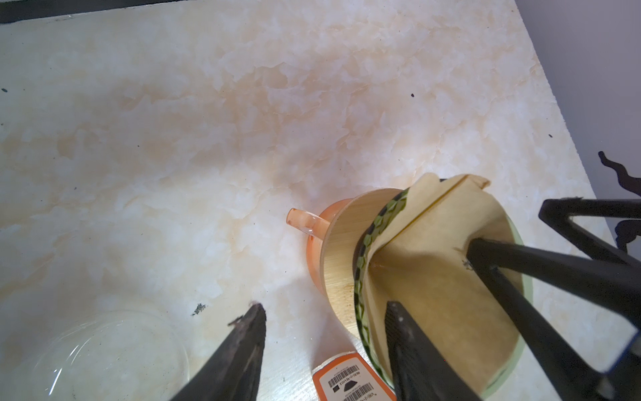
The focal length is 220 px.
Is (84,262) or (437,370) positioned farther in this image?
(84,262)

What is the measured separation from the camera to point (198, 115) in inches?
9.10

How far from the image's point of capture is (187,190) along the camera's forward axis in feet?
0.722

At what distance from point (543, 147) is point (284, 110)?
39.2 cm

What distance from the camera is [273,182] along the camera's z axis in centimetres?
24.1

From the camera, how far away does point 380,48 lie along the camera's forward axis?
29.5 cm

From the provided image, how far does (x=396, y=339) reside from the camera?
8.3cm

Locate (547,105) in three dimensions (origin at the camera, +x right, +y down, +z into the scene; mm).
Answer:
(357, -128, 356)

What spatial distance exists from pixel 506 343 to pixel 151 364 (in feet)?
0.876

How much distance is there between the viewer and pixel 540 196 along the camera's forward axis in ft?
1.074

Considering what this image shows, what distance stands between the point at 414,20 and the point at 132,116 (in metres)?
0.364

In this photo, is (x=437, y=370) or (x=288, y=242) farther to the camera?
(x=288, y=242)

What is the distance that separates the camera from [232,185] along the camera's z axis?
23.1 centimetres

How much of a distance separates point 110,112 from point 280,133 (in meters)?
0.160

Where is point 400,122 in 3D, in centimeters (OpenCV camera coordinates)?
(9.8, -8.2, 28.8)

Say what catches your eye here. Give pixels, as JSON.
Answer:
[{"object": "clear glass vessel", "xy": [103, 354]}, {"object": "brown paper coffee filter", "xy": [433, 243]}, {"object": "glass dripper", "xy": [363, 243]}]

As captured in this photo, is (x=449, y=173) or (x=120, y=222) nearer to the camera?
(x=120, y=222)

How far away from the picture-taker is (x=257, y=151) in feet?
0.790
